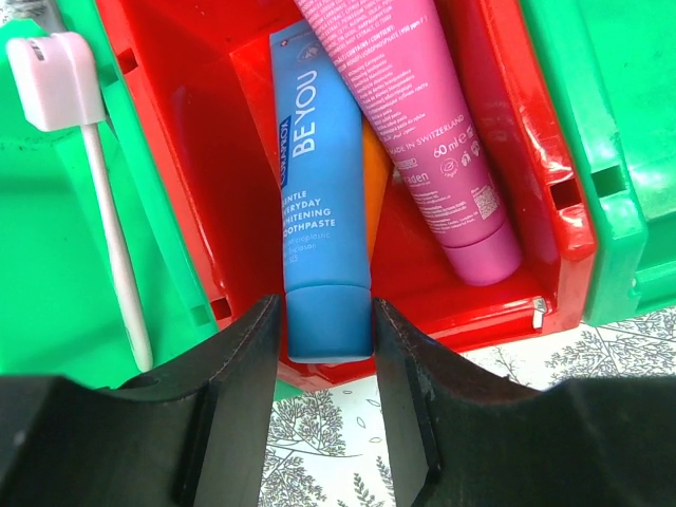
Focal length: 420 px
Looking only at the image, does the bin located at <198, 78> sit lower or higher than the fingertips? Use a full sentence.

The bin located at <198, 78> is higher in the image.

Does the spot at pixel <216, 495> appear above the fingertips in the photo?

No.

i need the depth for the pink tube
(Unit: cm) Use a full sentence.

Along the camera's viewing axis, the pink tube is 13.6 cm out.

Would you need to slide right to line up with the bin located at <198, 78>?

No

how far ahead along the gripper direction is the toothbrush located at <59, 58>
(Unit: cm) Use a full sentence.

The toothbrush located at <59, 58> lies ahead of the gripper tips, along the gripper axis, by 5.2 cm.

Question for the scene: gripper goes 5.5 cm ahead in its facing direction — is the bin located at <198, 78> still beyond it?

Yes

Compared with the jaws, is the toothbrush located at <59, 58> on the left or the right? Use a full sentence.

For alignment with the toothbrush located at <59, 58>, the direction of travel is left.

